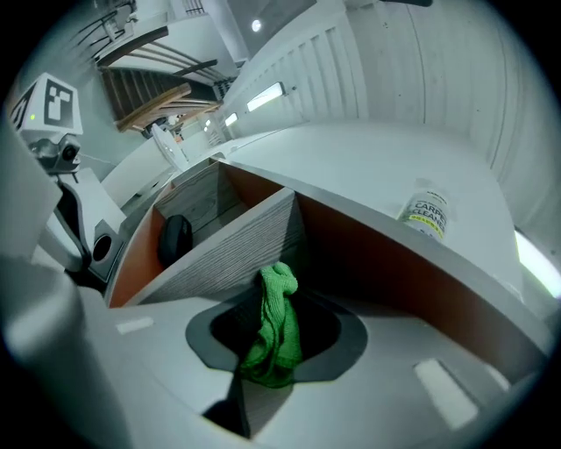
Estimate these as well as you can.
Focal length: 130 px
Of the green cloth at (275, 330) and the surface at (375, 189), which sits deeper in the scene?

the surface at (375, 189)

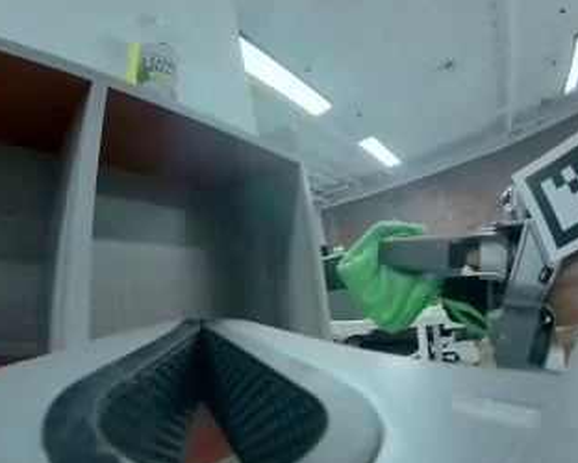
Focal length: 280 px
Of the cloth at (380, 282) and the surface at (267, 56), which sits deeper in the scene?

the surface at (267, 56)

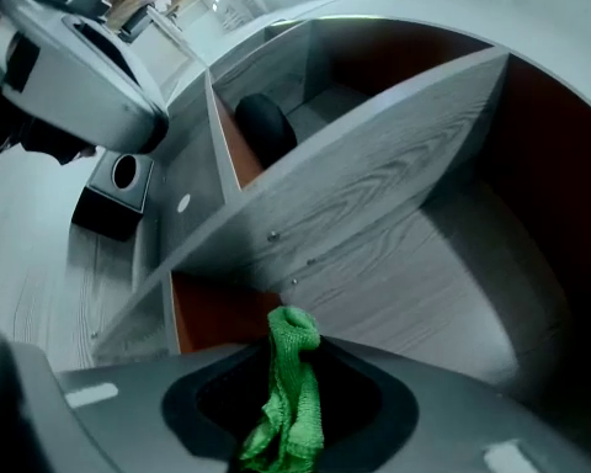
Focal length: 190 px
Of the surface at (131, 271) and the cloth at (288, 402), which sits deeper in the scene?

the surface at (131, 271)

